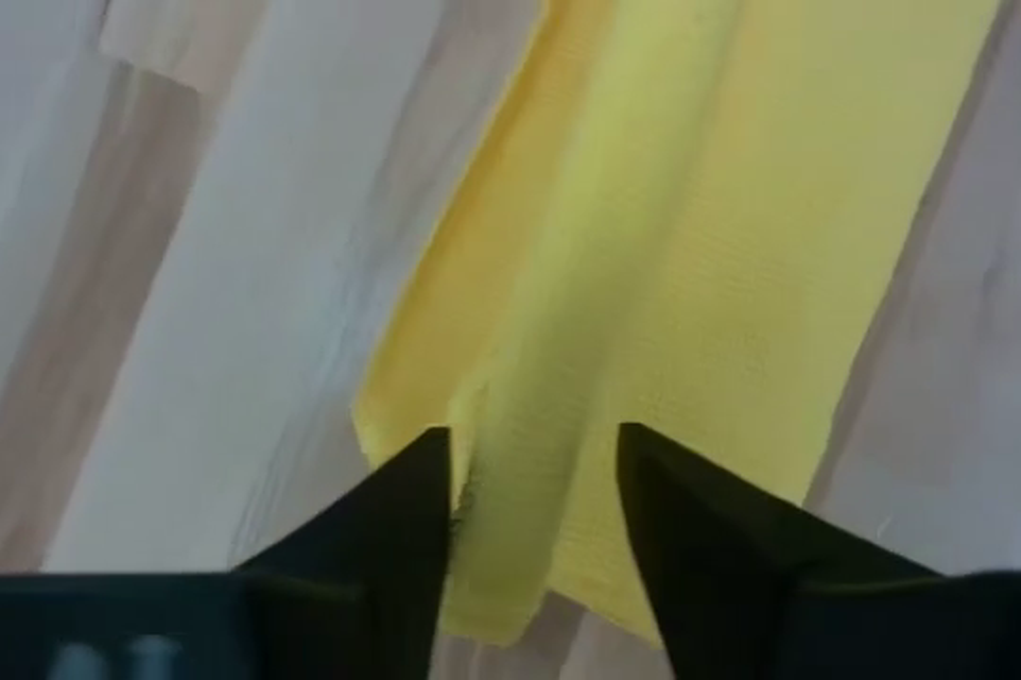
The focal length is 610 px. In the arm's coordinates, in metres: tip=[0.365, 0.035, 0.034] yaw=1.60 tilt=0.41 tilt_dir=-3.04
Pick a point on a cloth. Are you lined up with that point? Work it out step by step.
Cloth: pixel (651, 276)
Spot straight below the gripper: (526, 443)
Offset right in the picture ≈ 0.029 m
Offset up in the picture ≈ 0.036 m
Picture right, in the arm's axes = (cos(yaw), sin(yaw)) = (cos(1.60), sin(1.60)) = (-0.029, 1.000)
Picture up, in the arm's axes = (-sin(yaw), cos(yaw)) = (-1.000, -0.029)
Move = offset right × picture right + offset up × picture up = 0.029 × (-0.029, 1.000) + 0.036 × (-1.000, -0.029) = (-0.037, 0.028) m
New position = tip + move = (0.365, 0.035) + (-0.037, 0.028) = (0.328, 0.063) m
Length of the move = √((-0.037)² + 0.028²) = 0.046 m
Lined up (within 0.02 m)? 0.046 ≥ 0.02, so no
